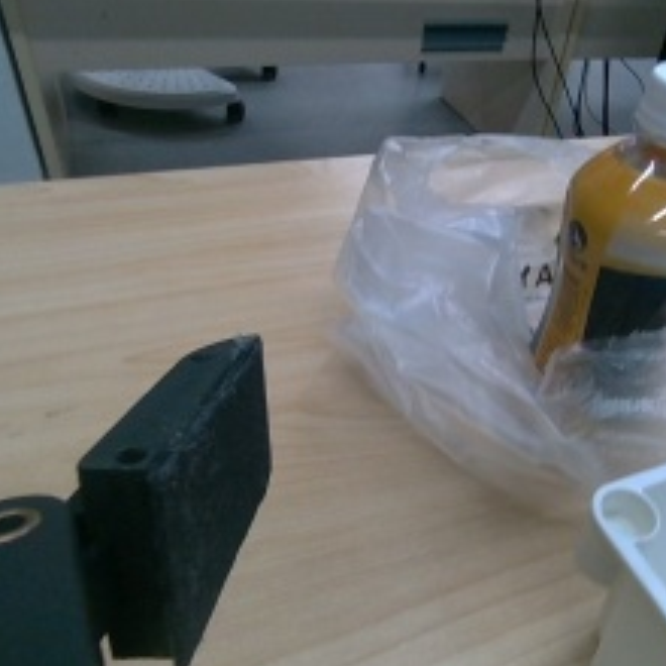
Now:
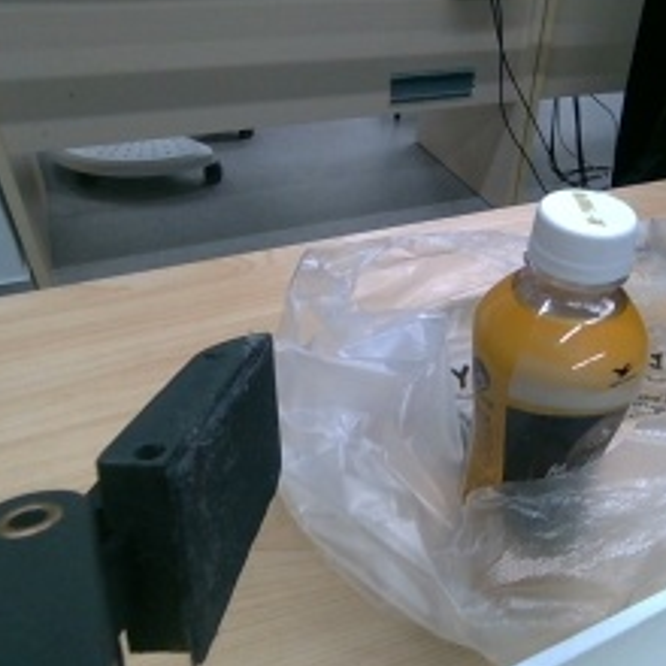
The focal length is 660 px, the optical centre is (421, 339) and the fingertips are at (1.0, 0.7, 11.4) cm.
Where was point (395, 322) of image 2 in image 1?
[467, 214]
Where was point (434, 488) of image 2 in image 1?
[515, 351]
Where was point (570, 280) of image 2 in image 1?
out of view
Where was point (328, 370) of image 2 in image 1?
[419, 236]
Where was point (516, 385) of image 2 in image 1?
[613, 245]
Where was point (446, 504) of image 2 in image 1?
[525, 365]
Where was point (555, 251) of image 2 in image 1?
out of view
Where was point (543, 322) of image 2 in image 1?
[646, 184]
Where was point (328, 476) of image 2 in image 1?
[428, 324]
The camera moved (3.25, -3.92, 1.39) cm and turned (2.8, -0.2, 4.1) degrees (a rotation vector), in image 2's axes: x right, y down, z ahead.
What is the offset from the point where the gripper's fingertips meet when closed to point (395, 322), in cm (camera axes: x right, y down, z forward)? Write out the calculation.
In image 1: (467, 214)
Lens distortion: small
Without the rotation = (467, 214) rotated by (-2.8, 0.2, -4.1) degrees = (461, 244)
Shift in y = 244 - 322 = -78 px
Pixels from centre = 244 - 339 = -95 px
Depth = (focal length * move down - pixels from centre * move ahead) / shift = (660 * (-3.92) - (-95) * 1.39) / (-78) = (-2587.2 - (-132.05)) / (-78) = -2455.15 / (-78) = 31.5 cm
Right of the camera = (x - centre x) * depth / focal length = (395 - 421) * 31.5 / 660 = -1.2 cm
Down from the camera = (y - centre y) * depth / focal length = (322 - 339) * 31.5 / 660 = -0.8 cm
Offset = (right, down, depth) - fingertips = (-1.2, -0.8, 31.5) - (1.0, 0.7, 11.4) = (-2.2, -1.5, 20.1) cm
Between the fingers? no
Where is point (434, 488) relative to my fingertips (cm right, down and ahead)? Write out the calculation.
In image 1: (515, 351)
Lens distortion: small
Without the rotation = (515, 351) rotated by (-2.8, 0.2, -4.1) degrees = (519, 376)
Shift in y = 376 - 488 = -112 px
Pixels from centre = 376 - 339 = 37 px
Depth = (focal length * move down - pixels from centre * move ahead) / shift = (660 * (-3.92) - 37 * 1.39) / (-112) = (-2587.2 - 51.43) / (-112) = -2638.63 / (-112) = 23.6 cm
Right of the camera = (x - centre x) * depth / focal length = (434 - 421) * 23.6 / 660 = 0.5 cm
Down from the camera = (y - centre y) * depth / focal length = (488 - 339) * 23.6 / 660 = 5.3 cm
Offset = (right, down, depth) - fingertips = (0.5, 5.3, 23.6) - (1.0, 0.7, 11.4) = (-0.5, 4.6, 12.2) cm
Between the fingers? no
